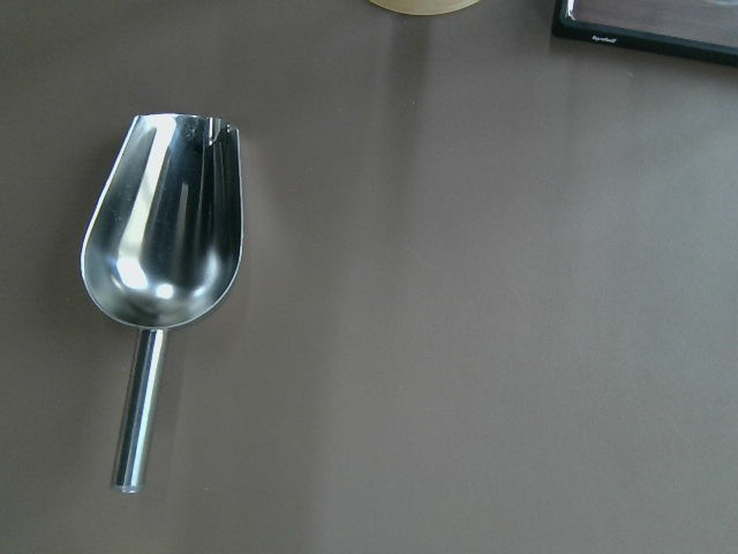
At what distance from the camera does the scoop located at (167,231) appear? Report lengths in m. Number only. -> 0.344
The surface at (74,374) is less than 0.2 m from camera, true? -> No
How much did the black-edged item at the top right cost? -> Can't tell from the photo
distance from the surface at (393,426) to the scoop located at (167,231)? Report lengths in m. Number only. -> 0.196
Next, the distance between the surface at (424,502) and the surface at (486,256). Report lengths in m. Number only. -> 0.169
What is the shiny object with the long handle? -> A metal scoop
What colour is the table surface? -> The surface is brownish grey.
